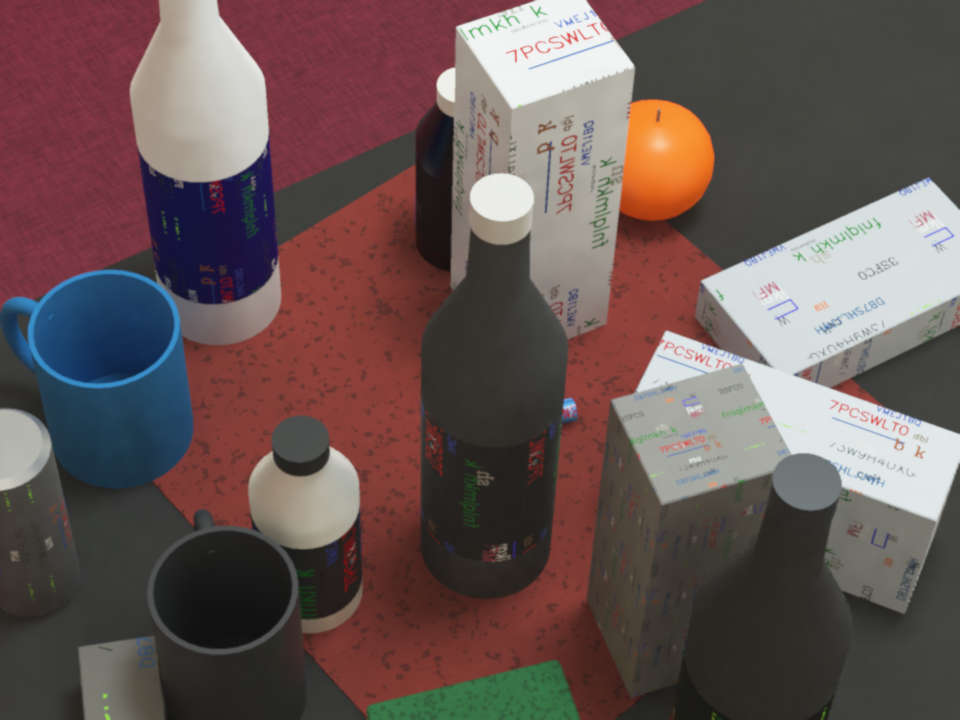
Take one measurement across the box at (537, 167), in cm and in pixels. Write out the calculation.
Real size ~ 10.4 cm
Edges: (453, 166), (623, 170)
Size in pixels = sqrt((623 - 453)**2 + (170 - 166)**2) = 170 px
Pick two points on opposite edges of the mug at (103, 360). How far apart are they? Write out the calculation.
Real size ~ 12.8 cm
Edges: (75, 277), (145, 482)
Size in pixels = sqrt((145 - 75)**2 + (482 - 277)**2) = 217 px
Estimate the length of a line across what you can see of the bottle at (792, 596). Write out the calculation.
Real size ~ 6.8 cm
Edges: (704, 579), (849, 607)
Size in pixels = sqrt((849 - 704)**2 + (607 - 579)**2) = 148 px
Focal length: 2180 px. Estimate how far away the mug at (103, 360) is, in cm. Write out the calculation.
Distance = focal length * real size / size in pixels = 2180 * 12.8 / 217 = 128.6 cm
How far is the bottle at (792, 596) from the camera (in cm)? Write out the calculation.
Distance = focal length * real size / size in pixels = 2180 * 6.8 / 148 = 100.2 cm
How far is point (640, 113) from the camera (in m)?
1.39
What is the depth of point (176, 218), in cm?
126.5
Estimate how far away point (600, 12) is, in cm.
260.2
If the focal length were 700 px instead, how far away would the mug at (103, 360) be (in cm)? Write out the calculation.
Distance = focal length * real size / size in pixels = 700 * 12.8 / 217 = 41.3 cm
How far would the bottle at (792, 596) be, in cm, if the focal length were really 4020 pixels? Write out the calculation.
Distance = focal length * real size / size in pixels = 4020 * 6.8 / 148 = 184.7 cm
